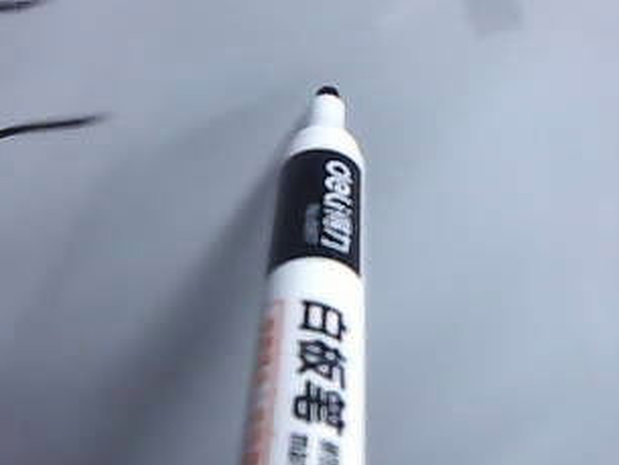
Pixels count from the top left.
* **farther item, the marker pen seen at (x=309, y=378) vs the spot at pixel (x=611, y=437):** the spot at pixel (x=611, y=437)
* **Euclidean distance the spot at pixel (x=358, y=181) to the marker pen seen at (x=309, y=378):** 0.049 m
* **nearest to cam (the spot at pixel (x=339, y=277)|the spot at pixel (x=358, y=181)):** the spot at pixel (x=339, y=277)
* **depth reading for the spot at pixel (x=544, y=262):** 0.206 m
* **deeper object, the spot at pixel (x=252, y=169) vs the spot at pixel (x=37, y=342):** the spot at pixel (x=37, y=342)
